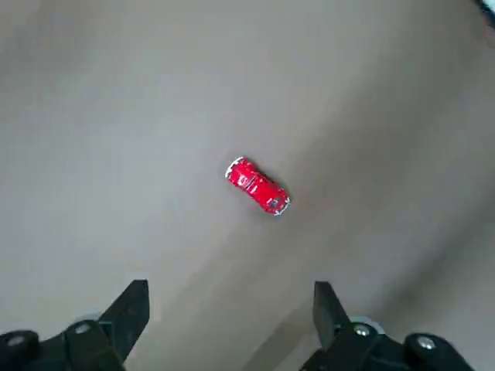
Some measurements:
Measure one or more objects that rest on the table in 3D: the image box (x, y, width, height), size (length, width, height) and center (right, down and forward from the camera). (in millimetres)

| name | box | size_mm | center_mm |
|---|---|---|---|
| red toy car | [225, 157, 65, 59] | [115, 45, 31] | [19, 2, 496] |

